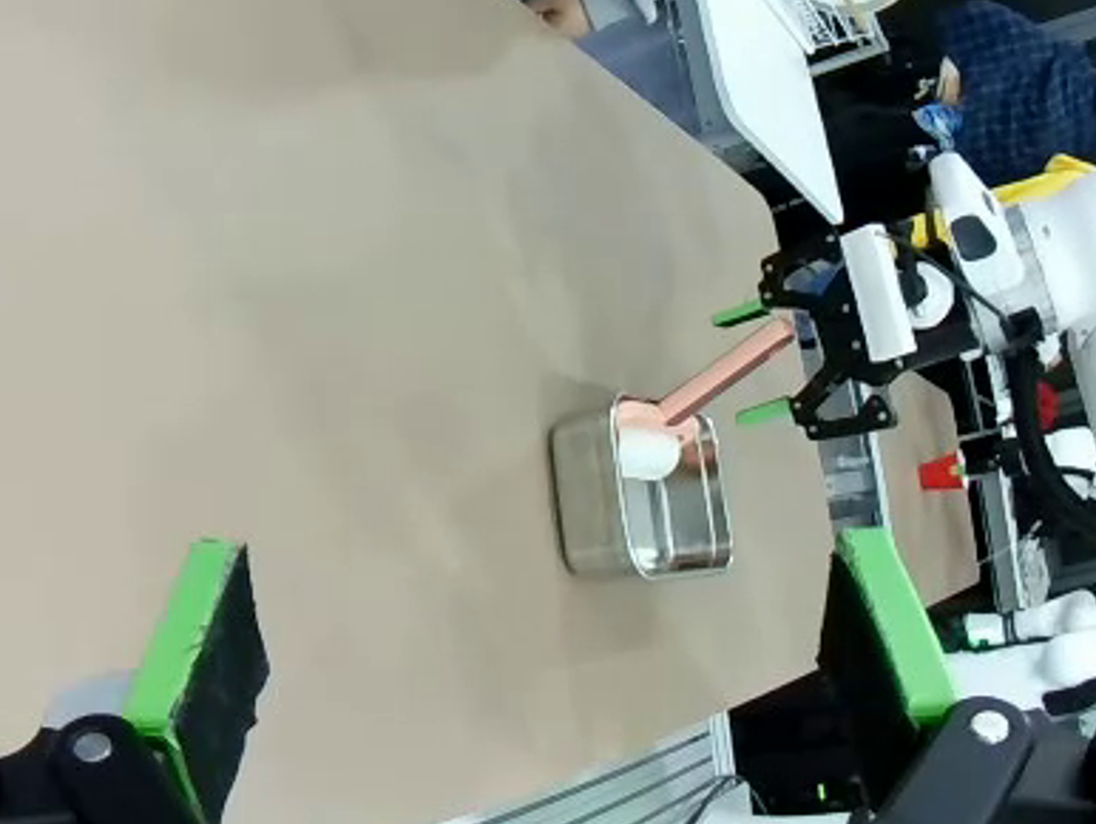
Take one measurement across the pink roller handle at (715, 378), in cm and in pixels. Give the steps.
Real size ≈ 11.2 cm
Edge pixels: (663, 418), (791, 323)
Size in the image = √((791 - 663)² + (418 - 323)²) = 159 px
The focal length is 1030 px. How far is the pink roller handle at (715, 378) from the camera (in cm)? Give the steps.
Distance = focal length × real size / size in the image = 1030 × 11.2 / 159 = 72.6 cm
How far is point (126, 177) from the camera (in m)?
0.436
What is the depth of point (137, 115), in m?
0.449
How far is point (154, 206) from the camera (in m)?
0.446
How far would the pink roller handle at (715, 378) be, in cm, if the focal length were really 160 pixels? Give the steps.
Distance = focal length × real size / size in the image = 160 × 11.2 / 159 = 11.3 cm
